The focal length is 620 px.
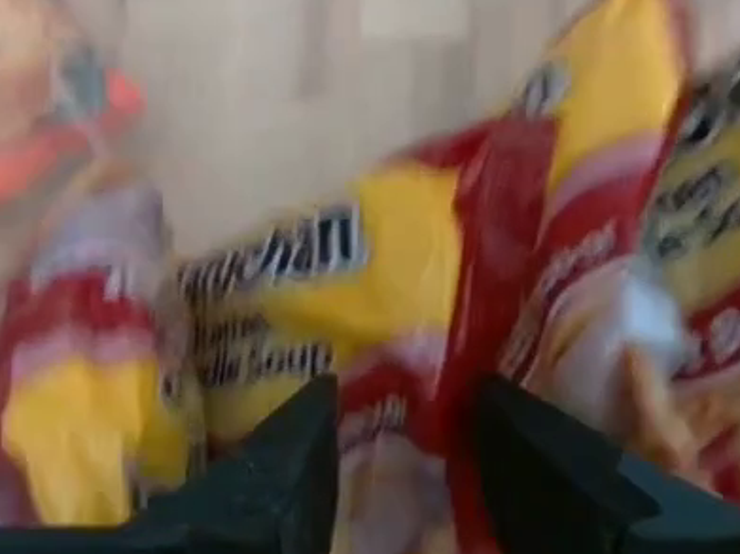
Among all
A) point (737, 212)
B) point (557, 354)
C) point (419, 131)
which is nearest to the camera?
point (557, 354)

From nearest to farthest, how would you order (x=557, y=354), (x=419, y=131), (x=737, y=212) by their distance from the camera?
(x=557, y=354)
(x=737, y=212)
(x=419, y=131)

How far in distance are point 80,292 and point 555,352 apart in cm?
9.1

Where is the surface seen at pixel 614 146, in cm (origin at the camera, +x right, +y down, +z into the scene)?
(3.7, -2.0, 9.5)

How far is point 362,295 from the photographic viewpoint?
0.107 meters

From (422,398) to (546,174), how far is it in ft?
0.136

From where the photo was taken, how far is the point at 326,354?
0.110m

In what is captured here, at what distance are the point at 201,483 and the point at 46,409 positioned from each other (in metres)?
0.062

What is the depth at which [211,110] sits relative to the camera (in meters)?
0.232

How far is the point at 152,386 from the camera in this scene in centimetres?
11.8

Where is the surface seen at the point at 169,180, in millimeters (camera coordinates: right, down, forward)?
(-74, -35, 225)

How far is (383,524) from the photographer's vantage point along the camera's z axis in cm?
10.4

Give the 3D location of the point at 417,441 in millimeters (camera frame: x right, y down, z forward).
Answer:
(8, 27, 100)

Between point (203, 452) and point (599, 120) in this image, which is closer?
point (599, 120)

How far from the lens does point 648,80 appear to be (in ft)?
0.312

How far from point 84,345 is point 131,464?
0.025 metres

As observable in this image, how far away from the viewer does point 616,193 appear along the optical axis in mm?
93

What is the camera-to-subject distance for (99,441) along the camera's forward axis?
0.366 ft

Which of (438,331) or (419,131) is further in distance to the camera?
(419,131)

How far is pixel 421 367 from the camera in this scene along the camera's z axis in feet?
0.328

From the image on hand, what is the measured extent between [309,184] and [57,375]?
12.8cm

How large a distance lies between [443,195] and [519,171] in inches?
0.51
